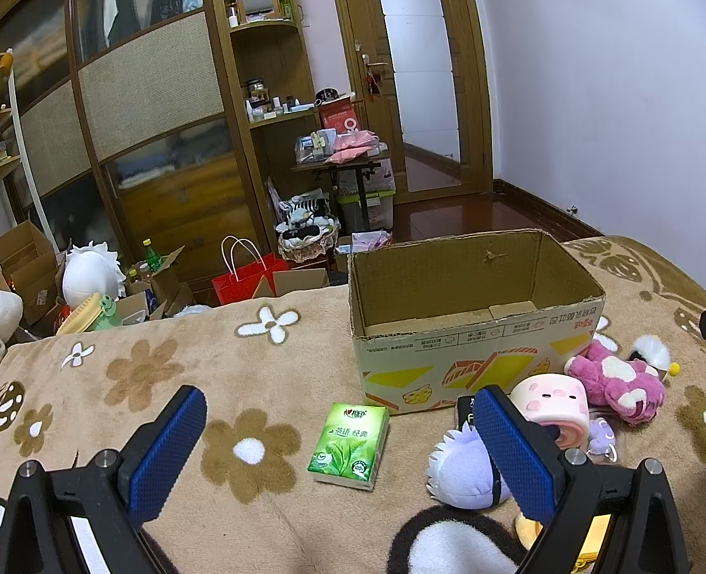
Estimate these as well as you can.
i need the depth for the surface at (x=415, y=193)
Options: 996.3 centimetres | 207.2 centimetres | 94.5 centimetres | 454.4 centimetres
-> 207.2 centimetres
Check: the surface at (x=298, y=400) nearer than 50 centimetres to camera?
Options: Yes | No
-> Yes
What's the distance to the surface at (x=507, y=222) from the camera position?
Options: 172.0 centimetres | 91.1 centimetres
-> 172.0 centimetres
Where along the depth axis is the surface at (x=221, y=424), counting from the camera?
Options: 15.4 centimetres | 31.4 centimetres
-> 31.4 centimetres
Is the surface at (x=212, y=226) in excess of 70 centimetres from the lens?
Options: Yes | No
-> Yes
In this picture, how far from the camera is the surface at (x=369, y=560)?
Options: 39.0 centimetres | 18.2 centimetres
-> 18.2 centimetres
